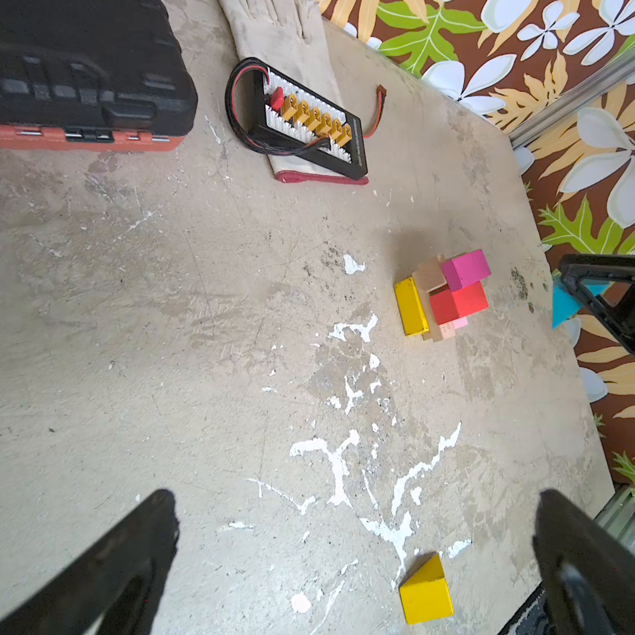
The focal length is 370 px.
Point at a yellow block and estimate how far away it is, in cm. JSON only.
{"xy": [425, 590], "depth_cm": 31.3}
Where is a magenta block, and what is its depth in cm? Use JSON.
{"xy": [464, 270], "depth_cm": 36.4}
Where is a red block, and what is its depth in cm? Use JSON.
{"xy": [453, 306], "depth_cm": 36.7}
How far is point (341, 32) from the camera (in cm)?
50.7
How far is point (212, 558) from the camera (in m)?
0.235
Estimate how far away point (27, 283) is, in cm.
21.4
